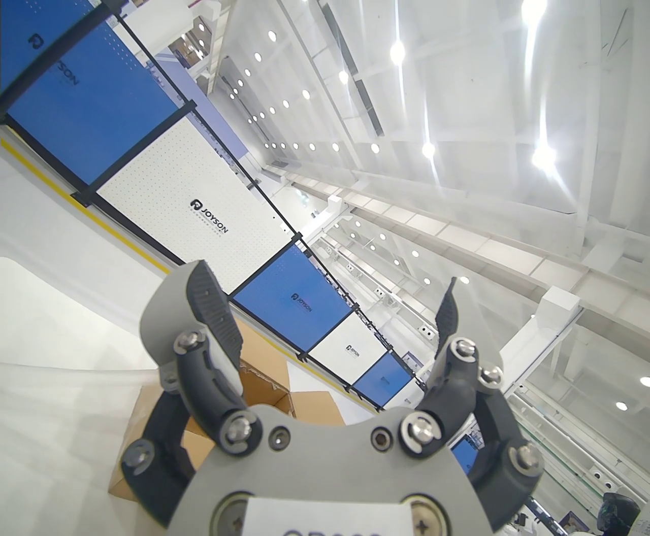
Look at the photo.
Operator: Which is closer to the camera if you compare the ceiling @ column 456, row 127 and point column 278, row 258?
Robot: point column 278, row 258
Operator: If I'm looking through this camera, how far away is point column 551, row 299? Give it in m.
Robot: 6.48
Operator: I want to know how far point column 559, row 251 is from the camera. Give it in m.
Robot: 7.72
